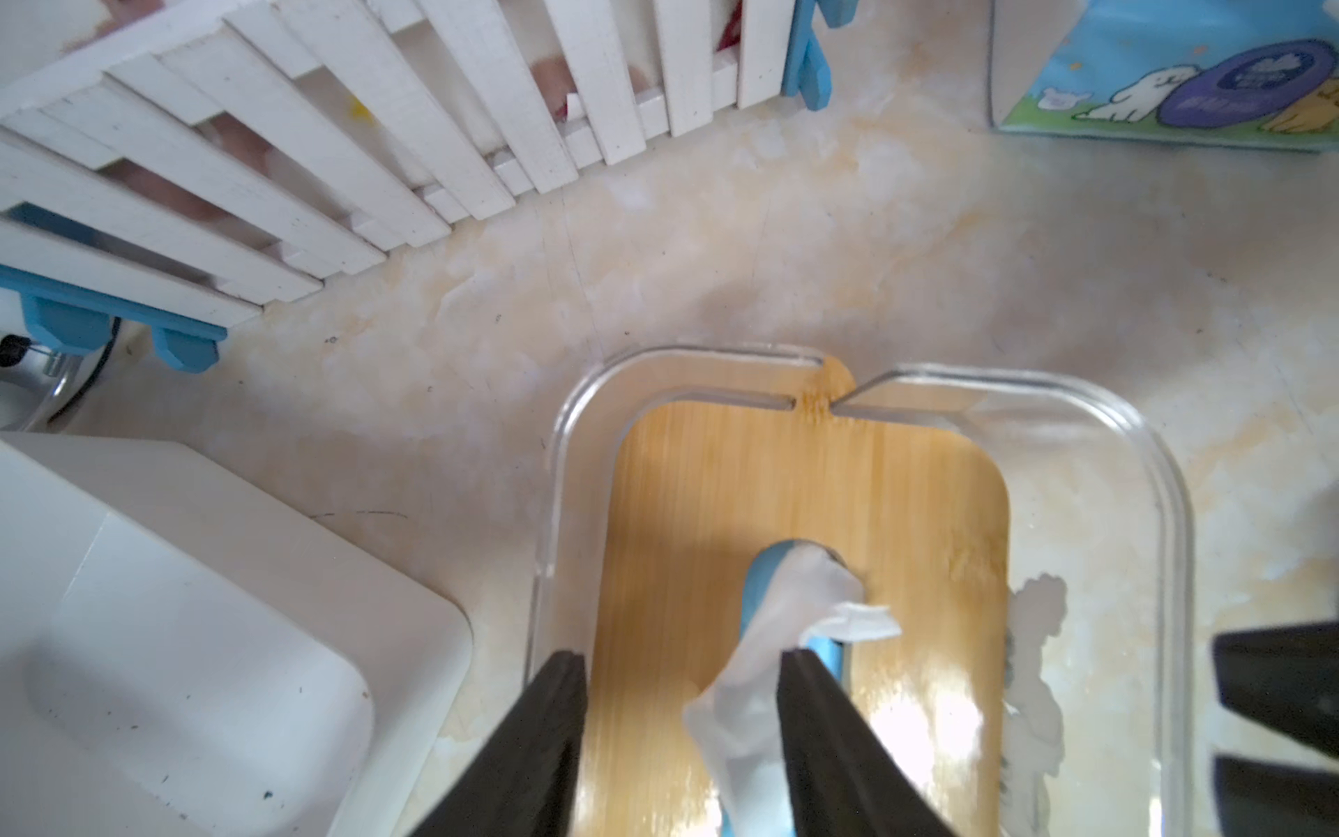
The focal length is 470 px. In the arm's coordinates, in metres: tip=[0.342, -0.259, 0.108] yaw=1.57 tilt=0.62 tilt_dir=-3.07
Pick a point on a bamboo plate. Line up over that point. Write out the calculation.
Bamboo plate: at (834, 478)
Spot straight below the gripper: (690, 585)
Offset right in the image ~ 0.041 m
Offset up in the image ~ 0.038 m
Image right, in the arm's axes = (cos(yaw), sin(yaw)) = (cos(1.57), sin(1.57)) = (0.001, 1.000)
Image up, in the arm's axes = (-sin(yaw), cos(yaw)) = (-1.000, 0.001)
Move = offset right * image right + offset up * image up = 0.041 * (0.001, 1.000) + 0.038 * (-1.000, 0.001) = (-0.038, 0.041) m
New position = tip + move = (0.342, -0.259) + (-0.038, 0.041) = (0.304, -0.218) m
Distance to move = sqrt((-0.038)**2 + 0.041**2) = 0.056 m
Lined up to begin with (within 0.02 m)? 0.056 >= 0.02, so no
